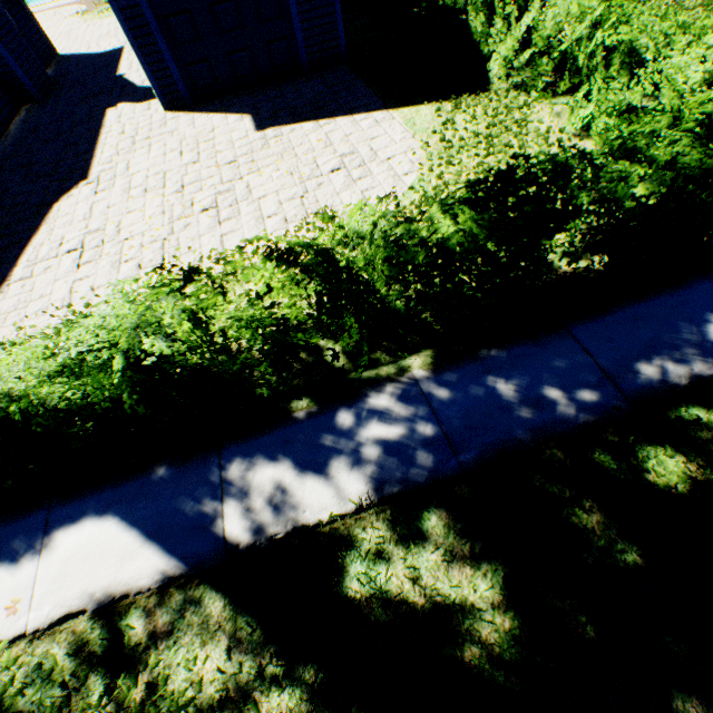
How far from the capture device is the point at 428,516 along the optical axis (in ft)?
10.0

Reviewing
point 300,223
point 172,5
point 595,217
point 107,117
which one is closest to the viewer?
point 595,217

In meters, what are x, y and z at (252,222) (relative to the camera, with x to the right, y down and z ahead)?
(-1.80, -2.32, 6.16)

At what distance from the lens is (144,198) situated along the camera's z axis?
7152 mm

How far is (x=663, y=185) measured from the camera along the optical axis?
3088mm

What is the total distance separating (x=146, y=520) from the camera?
342 cm

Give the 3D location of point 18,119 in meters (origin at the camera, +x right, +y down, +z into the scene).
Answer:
(-10.48, -7.34, 11.05)

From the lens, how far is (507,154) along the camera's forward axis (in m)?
6.25

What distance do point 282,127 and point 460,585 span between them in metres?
9.17

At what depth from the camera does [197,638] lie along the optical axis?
9.29ft

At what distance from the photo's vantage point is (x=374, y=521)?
3133mm

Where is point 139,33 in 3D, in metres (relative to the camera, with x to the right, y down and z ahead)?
(-5.12, -7.63, 8.43)

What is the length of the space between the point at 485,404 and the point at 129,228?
22.5 ft

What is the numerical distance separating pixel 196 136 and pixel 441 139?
229 inches

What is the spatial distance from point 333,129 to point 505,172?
558cm

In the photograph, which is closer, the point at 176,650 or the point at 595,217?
the point at 176,650

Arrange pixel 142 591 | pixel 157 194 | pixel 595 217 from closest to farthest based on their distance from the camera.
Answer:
pixel 142 591
pixel 595 217
pixel 157 194

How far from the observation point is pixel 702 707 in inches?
89.0

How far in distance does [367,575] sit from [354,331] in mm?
2211

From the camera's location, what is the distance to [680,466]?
10.0 feet

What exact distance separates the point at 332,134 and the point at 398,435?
6.91 meters

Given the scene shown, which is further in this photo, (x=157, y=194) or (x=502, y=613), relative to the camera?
(x=157, y=194)
